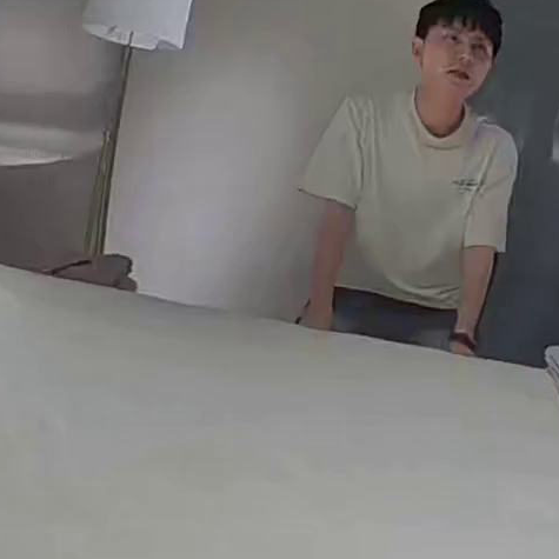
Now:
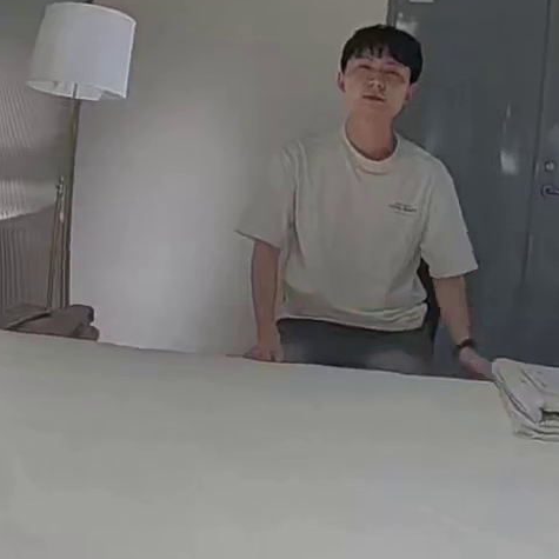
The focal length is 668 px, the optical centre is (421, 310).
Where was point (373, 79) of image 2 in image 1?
[460, 52]
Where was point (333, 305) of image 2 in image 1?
[387, 277]
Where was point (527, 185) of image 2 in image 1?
out of view
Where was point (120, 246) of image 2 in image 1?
[162, 200]
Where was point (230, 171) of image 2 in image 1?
[280, 133]
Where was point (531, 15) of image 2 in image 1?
out of view
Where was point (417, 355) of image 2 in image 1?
[465, 336]
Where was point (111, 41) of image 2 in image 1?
out of view
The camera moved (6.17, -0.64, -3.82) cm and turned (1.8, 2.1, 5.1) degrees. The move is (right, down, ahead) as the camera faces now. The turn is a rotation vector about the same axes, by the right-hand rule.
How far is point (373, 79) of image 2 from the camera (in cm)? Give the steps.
Match in image 1: (460, 52)
Lens distortion: too large to triangulate
Estimated depth ≈ 140.1 cm
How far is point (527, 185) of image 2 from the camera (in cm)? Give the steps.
Match in image 1: out of view, so can't triangulate
Estimated depth ≈ 284.6 cm
